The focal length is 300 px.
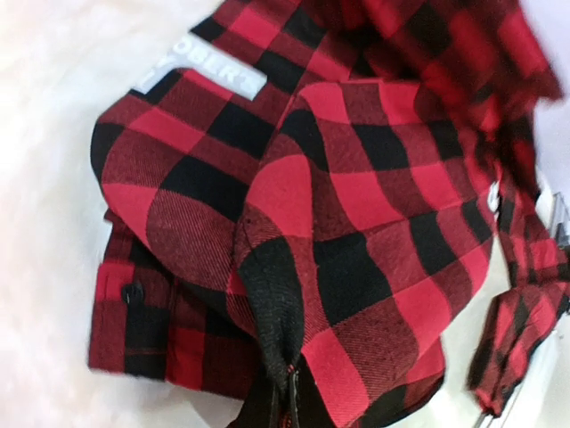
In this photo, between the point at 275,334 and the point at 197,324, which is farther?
the point at 197,324

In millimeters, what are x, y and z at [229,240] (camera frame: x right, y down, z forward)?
(-22, 12, 122)

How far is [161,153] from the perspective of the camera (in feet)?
0.467

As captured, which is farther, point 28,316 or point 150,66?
point 150,66

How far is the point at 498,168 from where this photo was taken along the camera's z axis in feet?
0.875

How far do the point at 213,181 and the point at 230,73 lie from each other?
0.098m

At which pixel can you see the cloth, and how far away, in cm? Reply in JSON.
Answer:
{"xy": [356, 205], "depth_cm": 17.8}

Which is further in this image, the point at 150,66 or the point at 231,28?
the point at 231,28

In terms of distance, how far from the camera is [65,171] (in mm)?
144

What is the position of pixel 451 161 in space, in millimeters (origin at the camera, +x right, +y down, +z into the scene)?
(142, -41, 228)

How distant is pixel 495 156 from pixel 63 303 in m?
0.383

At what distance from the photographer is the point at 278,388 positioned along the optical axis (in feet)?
0.234

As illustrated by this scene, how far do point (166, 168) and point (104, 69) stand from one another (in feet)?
0.363

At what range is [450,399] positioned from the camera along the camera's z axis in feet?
0.633

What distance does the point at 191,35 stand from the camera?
204mm

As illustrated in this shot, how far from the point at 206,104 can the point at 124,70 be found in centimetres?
7.0

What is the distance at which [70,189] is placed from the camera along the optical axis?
0.143 metres

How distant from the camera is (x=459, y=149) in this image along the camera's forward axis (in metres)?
0.237
